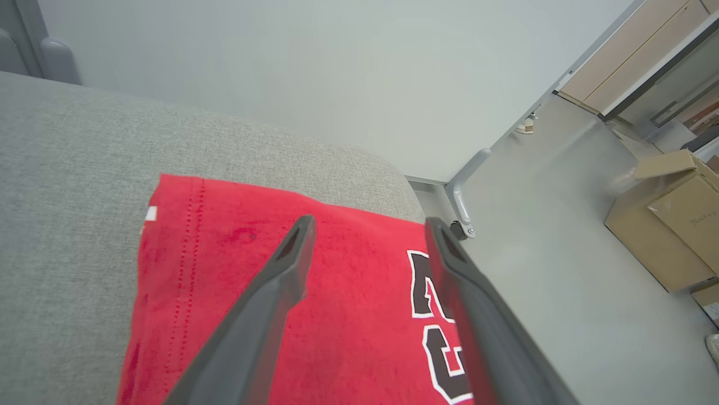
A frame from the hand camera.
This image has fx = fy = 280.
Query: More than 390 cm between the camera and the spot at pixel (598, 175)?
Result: no
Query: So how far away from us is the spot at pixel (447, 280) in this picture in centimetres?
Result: ~8.3 cm
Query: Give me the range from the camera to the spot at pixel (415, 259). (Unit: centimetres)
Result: ~18.8 cm
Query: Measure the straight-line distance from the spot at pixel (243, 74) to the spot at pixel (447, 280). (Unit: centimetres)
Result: ~55.7 cm
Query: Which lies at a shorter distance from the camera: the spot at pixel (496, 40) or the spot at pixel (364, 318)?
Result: the spot at pixel (364, 318)
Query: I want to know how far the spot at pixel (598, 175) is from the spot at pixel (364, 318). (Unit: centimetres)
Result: ~238.1 cm
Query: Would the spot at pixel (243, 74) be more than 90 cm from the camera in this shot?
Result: no
